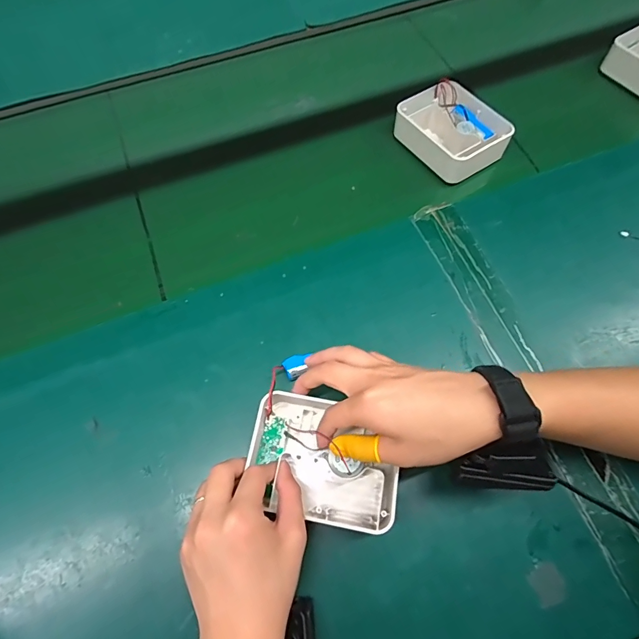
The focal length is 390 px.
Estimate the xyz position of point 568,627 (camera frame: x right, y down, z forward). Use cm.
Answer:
(20.5, 25.4, 31.4)

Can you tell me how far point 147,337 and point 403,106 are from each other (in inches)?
16.93

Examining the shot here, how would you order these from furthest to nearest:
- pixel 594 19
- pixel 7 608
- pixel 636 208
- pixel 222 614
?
pixel 594 19, pixel 636 208, pixel 7 608, pixel 222 614

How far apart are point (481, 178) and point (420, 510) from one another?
397 mm

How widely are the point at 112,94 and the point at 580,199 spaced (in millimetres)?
661

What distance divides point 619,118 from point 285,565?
72.7 cm

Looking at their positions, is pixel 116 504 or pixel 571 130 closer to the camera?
pixel 116 504

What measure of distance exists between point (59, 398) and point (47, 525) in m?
0.12

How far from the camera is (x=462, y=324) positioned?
0.41m

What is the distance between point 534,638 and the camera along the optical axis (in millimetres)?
317

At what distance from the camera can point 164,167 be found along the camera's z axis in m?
0.54

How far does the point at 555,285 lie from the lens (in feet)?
1.40

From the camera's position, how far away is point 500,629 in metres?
0.32

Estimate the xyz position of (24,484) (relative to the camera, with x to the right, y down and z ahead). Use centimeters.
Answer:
(-27.5, 15.3, 35.3)

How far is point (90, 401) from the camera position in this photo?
0.39 m

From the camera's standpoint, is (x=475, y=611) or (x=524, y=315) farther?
(x=524, y=315)

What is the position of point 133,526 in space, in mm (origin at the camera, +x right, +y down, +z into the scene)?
(-169, 188, 344)

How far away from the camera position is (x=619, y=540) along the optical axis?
13.16 inches

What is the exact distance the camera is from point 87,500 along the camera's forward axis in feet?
1.15

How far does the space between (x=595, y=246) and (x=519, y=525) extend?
0.32 meters

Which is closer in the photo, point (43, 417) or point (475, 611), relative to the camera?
point (475, 611)

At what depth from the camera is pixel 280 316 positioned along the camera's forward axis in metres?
0.42

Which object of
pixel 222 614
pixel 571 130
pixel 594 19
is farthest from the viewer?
pixel 594 19
